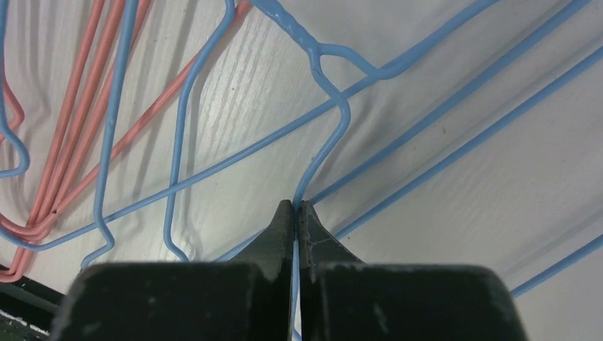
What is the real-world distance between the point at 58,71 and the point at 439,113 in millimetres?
188

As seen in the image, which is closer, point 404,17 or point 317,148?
point 404,17

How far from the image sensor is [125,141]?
0.539ft

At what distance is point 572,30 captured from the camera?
0.382 ft

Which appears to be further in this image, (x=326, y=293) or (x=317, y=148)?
(x=317, y=148)

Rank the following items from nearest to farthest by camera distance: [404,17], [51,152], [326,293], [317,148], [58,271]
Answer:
1. [326,293]
2. [404,17]
3. [317,148]
4. [51,152]
5. [58,271]

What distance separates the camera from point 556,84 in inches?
4.86

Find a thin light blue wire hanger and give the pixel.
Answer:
(313, 169)

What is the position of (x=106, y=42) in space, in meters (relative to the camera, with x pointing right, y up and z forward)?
(-0.092, 0.062, 0.145)

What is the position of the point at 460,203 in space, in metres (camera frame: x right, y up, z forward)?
(0.077, -0.015, 0.147)

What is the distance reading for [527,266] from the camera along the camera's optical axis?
0.153m

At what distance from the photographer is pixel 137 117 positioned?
0.518ft

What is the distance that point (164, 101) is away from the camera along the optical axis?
15.3cm

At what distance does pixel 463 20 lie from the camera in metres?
0.121

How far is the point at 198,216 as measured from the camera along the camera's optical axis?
174 mm

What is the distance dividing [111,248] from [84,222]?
0.023 m

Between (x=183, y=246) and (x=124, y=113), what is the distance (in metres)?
0.081
